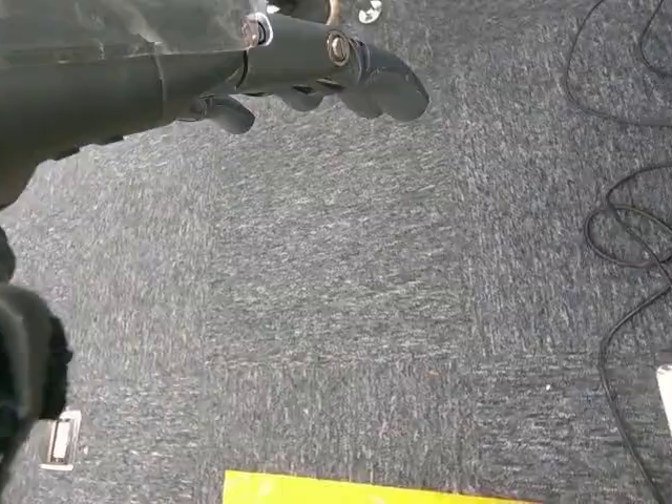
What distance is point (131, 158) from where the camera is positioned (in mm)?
1132

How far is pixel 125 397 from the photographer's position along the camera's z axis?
2.914 ft

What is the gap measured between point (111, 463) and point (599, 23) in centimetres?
109.7

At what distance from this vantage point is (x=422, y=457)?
566mm

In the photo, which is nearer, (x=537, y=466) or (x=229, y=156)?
(x=537, y=466)

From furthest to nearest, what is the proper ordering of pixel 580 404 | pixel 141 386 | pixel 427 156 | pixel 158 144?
pixel 158 144, pixel 141 386, pixel 427 156, pixel 580 404

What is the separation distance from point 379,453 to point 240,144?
0.647m

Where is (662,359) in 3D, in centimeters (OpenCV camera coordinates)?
(33.8, 11.2, 47.0)

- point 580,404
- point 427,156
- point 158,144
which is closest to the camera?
point 580,404

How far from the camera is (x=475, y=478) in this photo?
529 millimetres

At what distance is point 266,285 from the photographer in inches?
30.85

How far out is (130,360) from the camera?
91.0 cm

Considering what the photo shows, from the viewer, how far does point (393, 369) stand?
2.036 ft

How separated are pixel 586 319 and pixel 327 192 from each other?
0.434 metres

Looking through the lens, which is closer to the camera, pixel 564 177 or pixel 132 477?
pixel 564 177

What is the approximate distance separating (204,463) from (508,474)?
48.6cm

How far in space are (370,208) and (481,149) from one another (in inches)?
7.32

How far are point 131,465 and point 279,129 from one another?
70.0 cm

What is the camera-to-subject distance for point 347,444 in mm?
622

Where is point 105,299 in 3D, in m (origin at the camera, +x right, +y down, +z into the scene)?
(-0.531, 0.110, 1.016)

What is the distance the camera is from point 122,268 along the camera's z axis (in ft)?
3.337

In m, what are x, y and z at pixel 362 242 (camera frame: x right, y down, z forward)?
(0.041, -0.016, 0.708)
